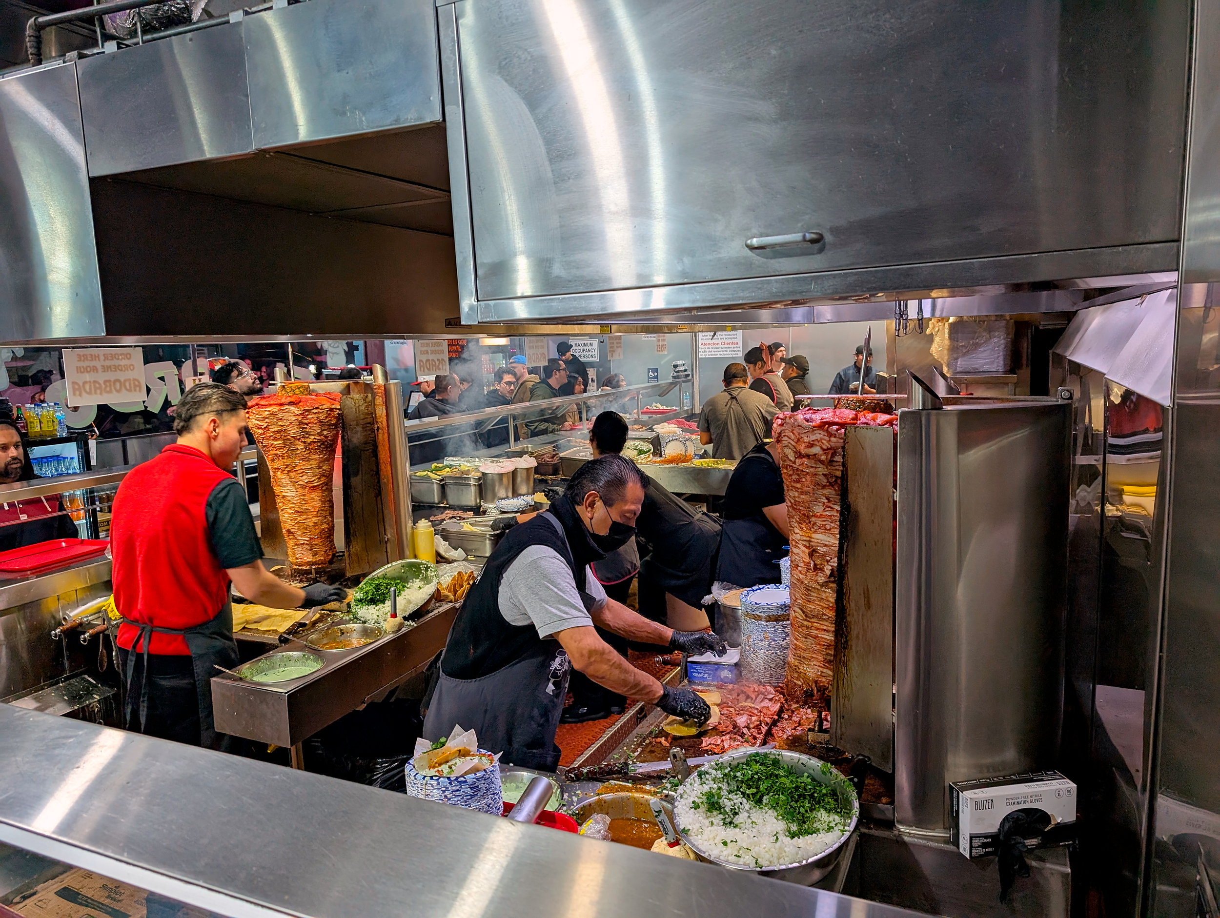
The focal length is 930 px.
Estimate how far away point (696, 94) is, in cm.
130.8
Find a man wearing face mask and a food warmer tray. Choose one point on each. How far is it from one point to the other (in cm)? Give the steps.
Man wearing face mask: at (553, 624), depth ≈ 264.6 cm
Food warmer tray: at (328, 685), depth ≈ 302.2 cm
Gap in the image plane ≈ 79.9 cm
Depth gap = 302.2 - 264.6 = 37.6 cm
Distance = √(gap in the image plane² + depth gap²) = √(79.9² + 37.6²) = 88.3 cm
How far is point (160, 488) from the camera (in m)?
3.12
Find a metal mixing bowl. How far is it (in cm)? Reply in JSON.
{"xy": [798, 868], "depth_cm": 173.6}
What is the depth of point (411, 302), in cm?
261.0
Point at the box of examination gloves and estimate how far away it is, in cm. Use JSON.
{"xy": [1013, 812], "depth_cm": 169.7}
